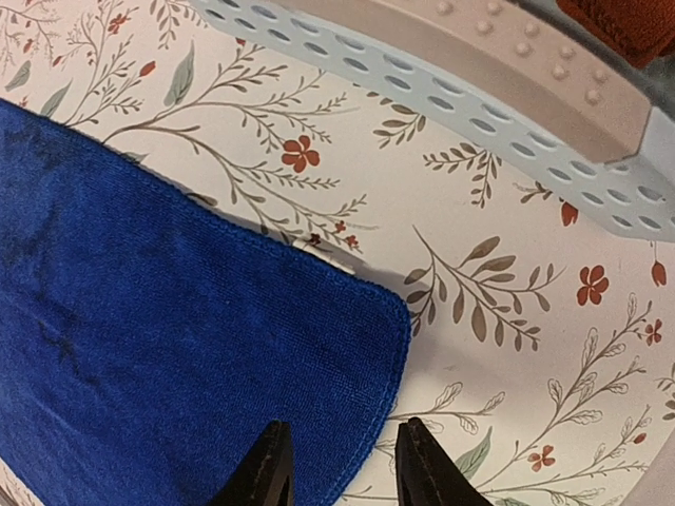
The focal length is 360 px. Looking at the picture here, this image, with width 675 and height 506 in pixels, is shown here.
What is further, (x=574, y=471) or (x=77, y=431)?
(x=77, y=431)

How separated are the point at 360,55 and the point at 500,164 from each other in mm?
66

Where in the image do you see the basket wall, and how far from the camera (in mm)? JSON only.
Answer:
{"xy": [474, 74], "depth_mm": 53}

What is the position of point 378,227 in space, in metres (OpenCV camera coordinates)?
(0.014, -0.009, 0.130)

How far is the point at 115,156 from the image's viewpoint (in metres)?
0.142

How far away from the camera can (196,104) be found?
5.41 inches

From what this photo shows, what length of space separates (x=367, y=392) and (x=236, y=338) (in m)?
0.056

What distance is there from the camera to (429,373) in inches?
5.08

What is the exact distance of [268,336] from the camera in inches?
5.29

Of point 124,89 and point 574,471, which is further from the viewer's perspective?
point 124,89

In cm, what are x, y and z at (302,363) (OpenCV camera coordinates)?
(-1.4, 4.3, 13.3)

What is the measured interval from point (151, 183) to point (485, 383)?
0.527 ft

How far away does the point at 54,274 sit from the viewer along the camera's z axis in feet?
0.493

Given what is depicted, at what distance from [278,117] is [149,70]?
2.98 inches

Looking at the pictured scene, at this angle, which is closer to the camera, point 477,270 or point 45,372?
point 477,270

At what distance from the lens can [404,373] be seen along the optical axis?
0.130 meters

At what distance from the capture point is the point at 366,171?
12.9 centimetres

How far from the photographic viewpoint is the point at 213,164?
5.41 inches
